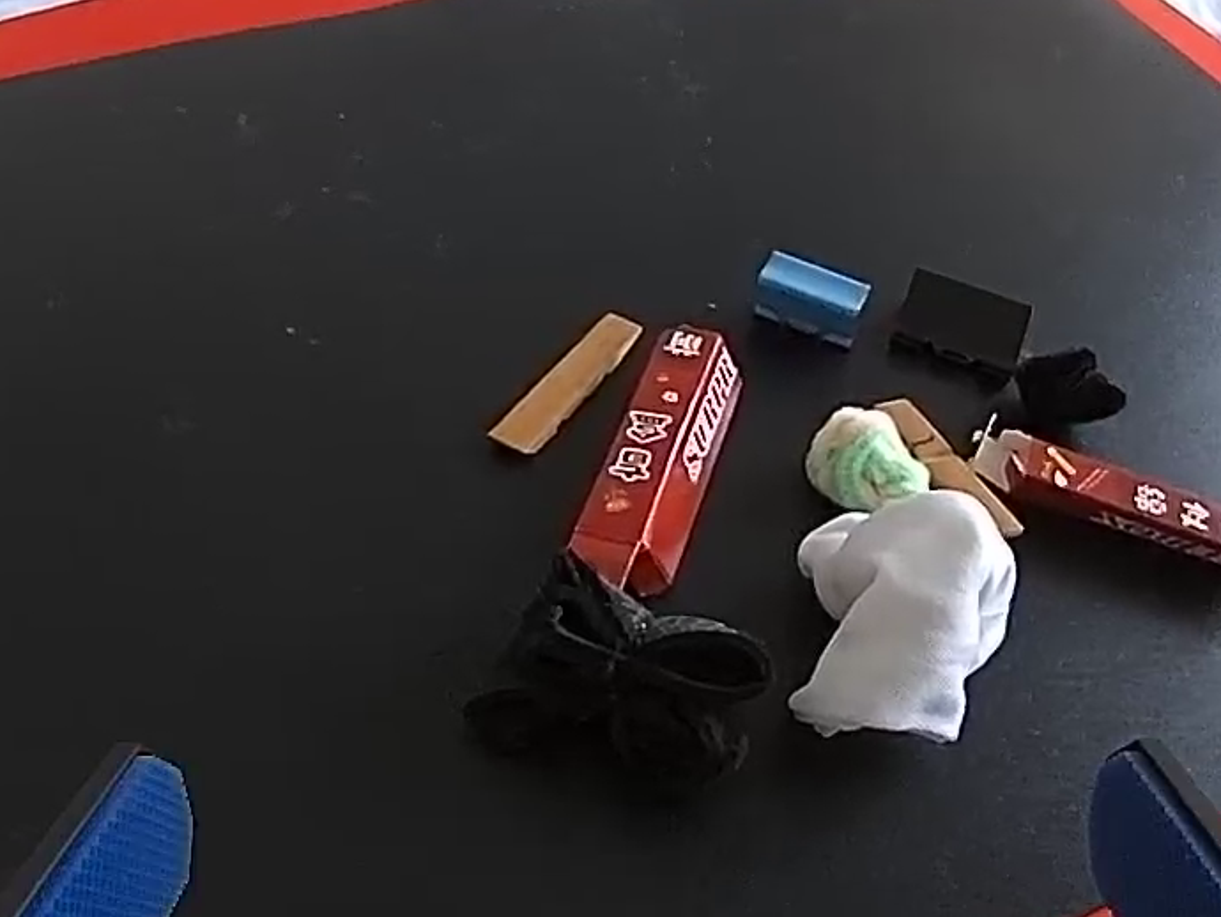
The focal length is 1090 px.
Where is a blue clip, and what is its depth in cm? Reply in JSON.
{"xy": [814, 292], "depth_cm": 31.3}
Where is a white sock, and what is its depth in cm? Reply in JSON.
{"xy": [903, 616], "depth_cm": 21.4}
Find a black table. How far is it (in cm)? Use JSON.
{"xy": [275, 413], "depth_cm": 29.0}
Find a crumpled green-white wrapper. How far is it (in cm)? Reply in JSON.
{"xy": [867, 461], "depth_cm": 27.4}
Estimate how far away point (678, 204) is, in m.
0.368
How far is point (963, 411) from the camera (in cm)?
31.2
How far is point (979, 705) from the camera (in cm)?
24.7
